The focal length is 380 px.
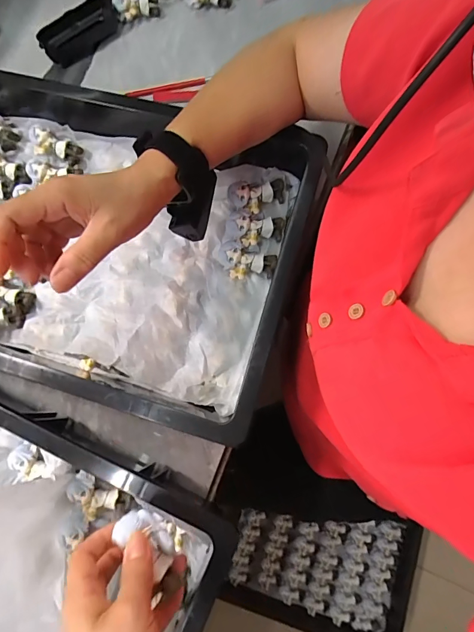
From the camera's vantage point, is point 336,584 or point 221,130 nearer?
point 221,130

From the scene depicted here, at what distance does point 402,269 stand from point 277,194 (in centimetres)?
20.9

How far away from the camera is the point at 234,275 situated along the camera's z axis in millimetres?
402

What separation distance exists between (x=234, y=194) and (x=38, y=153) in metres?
0.24

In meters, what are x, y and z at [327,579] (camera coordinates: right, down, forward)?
(0.225, 0.654, 0.933)

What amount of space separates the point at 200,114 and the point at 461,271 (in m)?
0.23

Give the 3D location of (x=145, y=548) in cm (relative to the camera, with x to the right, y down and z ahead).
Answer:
(-6.1, 15.5, 25.1)

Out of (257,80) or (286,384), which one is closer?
(257,80)

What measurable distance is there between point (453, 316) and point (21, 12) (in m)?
0.63

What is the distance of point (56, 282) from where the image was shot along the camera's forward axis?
0.26 metres

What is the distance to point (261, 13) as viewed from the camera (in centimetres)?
46.2

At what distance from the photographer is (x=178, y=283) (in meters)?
0.42

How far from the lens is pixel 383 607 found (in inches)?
36.25

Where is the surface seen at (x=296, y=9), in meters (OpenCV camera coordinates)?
(0.073, -0.376, 0.462)

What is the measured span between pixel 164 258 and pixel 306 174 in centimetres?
17.7

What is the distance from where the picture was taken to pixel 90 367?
40.9 centimetres

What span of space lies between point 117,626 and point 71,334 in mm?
290

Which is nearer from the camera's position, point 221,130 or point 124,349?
point 221,130

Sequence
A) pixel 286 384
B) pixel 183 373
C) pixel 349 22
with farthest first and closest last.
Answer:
1. pixel 286 384
2. pixel 183 373
3. pixel 349 22

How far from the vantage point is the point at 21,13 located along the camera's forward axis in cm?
48.7

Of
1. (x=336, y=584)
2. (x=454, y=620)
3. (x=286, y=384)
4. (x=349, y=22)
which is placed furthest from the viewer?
(x=454, y=620)

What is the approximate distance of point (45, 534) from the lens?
347 millimetres

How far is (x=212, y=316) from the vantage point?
15.71 inches
